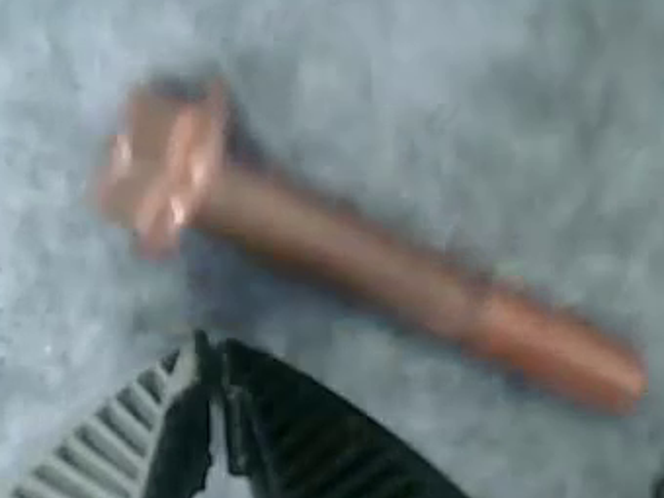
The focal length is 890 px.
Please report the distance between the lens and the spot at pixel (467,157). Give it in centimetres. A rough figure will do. 12
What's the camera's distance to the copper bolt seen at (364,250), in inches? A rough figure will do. 5
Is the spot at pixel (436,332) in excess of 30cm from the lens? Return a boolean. False
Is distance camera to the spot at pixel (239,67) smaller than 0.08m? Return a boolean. False
